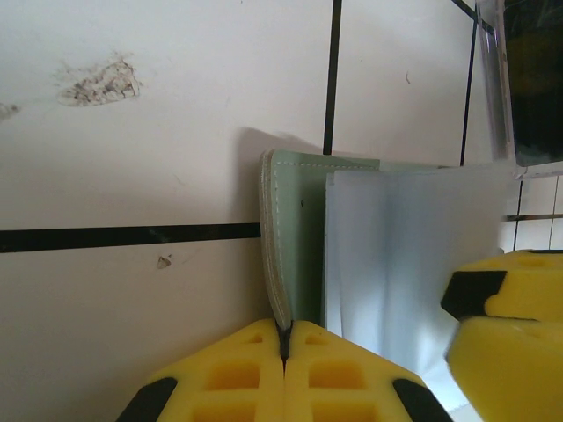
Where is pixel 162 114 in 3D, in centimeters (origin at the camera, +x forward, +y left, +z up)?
(7.5, 2.5, 2.1)

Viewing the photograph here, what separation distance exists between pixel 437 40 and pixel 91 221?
0.151 meters

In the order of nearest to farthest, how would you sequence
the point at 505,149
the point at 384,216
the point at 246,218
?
the point at 246,218 < the point at 384,216 < the point at 505,149

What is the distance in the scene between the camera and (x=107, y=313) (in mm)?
72

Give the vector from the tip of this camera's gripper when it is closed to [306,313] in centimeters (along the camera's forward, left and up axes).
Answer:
(0.4, -0.6, 0.6)

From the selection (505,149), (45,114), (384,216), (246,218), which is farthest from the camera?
(505,149)

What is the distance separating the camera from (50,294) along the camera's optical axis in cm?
6.5

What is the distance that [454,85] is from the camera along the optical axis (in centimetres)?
16.0

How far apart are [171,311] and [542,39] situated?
20.4cm

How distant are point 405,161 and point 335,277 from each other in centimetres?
6.5

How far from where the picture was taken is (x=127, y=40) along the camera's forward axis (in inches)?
2.71

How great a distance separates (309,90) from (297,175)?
0.027 meters

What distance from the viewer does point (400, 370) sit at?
66 mm

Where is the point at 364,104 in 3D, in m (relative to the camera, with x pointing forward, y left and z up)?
(0.119, -0.029, 0.037)

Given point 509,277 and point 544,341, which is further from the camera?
point 509,277

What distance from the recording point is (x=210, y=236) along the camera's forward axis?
0.281ft

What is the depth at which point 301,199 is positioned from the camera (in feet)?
0.312

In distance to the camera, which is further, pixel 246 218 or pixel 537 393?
pixel 246 218

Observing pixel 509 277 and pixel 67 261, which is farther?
pixel 509 277

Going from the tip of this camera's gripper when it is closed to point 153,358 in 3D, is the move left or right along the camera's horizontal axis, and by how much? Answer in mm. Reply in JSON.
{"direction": "left", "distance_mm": 30}

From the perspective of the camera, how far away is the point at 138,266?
0.075 meters

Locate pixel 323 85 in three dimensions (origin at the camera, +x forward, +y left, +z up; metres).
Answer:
(0.106, -0.013, 0.039)

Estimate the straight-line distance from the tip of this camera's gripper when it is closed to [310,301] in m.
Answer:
0.013

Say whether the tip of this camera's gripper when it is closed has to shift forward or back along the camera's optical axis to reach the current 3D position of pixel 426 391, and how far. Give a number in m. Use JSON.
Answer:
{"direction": "back", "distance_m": 0.034}

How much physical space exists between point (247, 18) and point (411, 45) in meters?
0.078

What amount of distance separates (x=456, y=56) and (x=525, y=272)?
105mm

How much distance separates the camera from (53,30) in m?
0.061
